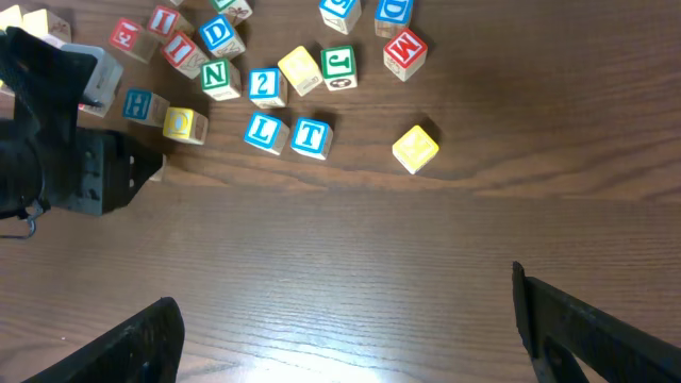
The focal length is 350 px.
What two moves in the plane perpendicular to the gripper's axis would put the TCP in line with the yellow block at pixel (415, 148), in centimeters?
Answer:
right by 6.7; down by 2.2
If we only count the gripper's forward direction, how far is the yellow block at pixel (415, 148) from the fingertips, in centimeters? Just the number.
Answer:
22.0
